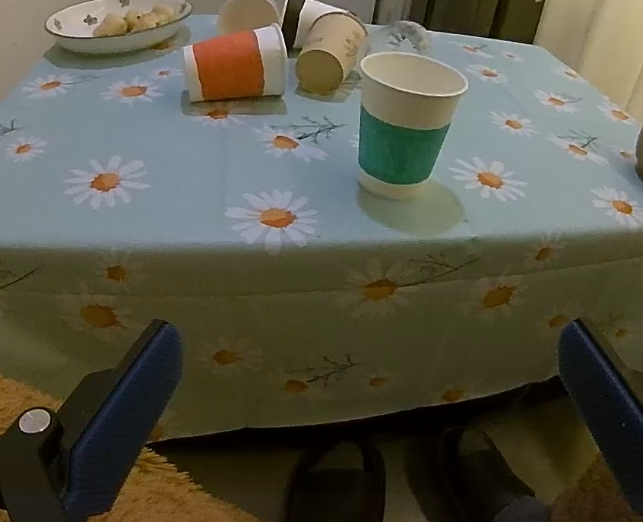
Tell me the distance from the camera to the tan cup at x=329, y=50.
421 mm

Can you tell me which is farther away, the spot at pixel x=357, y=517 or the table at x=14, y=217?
the spot at pixel x=357, y=517

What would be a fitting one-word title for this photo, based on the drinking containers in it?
Cups

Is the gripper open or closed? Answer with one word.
Open

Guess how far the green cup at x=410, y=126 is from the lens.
288 mm

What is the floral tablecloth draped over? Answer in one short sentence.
The floral tablecloth is draped over a table.

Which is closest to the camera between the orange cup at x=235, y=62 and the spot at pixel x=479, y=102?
the orange cup at x=235, y=62

